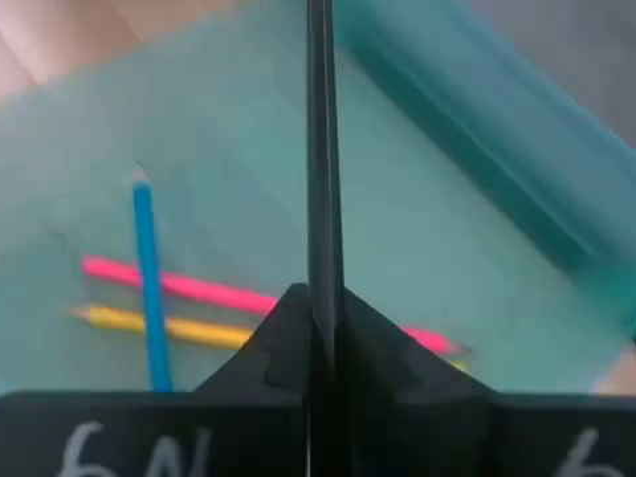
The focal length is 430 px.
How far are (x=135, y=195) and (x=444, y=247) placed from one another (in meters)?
0.15

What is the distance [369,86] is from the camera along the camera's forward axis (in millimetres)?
237

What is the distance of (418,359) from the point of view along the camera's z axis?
68 millimetres

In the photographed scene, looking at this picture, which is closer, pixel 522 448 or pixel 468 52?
pixel 522 448

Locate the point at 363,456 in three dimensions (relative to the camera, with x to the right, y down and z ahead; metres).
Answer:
(0.008, 0.039, 0.078)

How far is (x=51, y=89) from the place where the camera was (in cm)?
20.5

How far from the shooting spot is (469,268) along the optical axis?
21.3 centimetres

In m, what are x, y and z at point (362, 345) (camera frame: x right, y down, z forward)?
(0.007, 0.018, 0.076)

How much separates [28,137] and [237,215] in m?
0.11

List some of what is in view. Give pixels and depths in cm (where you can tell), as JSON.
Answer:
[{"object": "blue stick", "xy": [143, 270], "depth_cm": 17.5}, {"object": "dark thin pencil", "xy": [318, 133]}]

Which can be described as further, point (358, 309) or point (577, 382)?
point (577, 382)

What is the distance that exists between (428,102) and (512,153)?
4.7 centimetres

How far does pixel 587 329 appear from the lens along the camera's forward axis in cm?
20.9

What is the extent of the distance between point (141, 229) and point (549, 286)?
19.2 cm

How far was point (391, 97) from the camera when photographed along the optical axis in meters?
0.24

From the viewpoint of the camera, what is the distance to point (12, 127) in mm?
193

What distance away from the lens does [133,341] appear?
0.560ft

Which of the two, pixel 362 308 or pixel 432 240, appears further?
pixel 432 240
